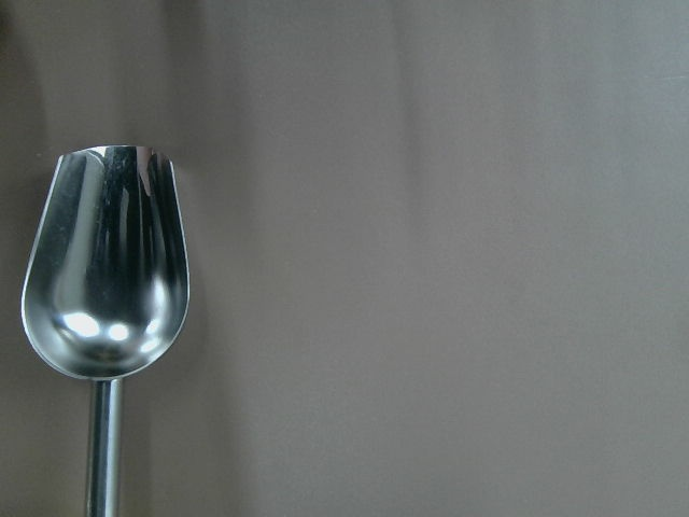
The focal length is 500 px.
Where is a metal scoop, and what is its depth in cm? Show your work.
Position in the image: (109, 264)
Endpoints: (20, 303), (168, 347)
Size in pixels = sqrt((168 - 20)**2 + (347 - 303)**2) = 154 px
Real size ~ 9.0 cm
Distance = focal length * real size / size in pixels = 500 * 9.0 / 154 = 29.2 cm
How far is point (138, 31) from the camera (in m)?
0.326
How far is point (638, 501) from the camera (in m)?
0.372
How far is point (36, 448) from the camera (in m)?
0.337
